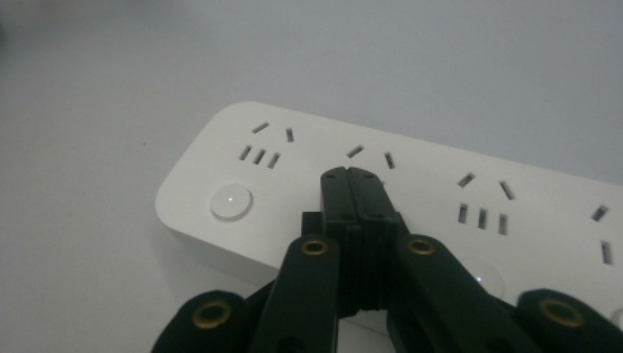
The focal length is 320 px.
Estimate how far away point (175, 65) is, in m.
0.221
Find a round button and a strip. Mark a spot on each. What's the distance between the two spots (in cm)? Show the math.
Round button: at (231, 200), depth ≈ 11.8 cm
Strip: at (470, 183), depth ≈ 11.9 cm
Difference in the image plane ≈ 9.0 cm
Depth difference = 11.9 - 11.8 = 0.1 cm
Total distance = √(difference in the image plane² + depth difference²) = √(9.0² + 0.1²) = 9.0 cm
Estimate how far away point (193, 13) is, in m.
0.258
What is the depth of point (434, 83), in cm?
19.8
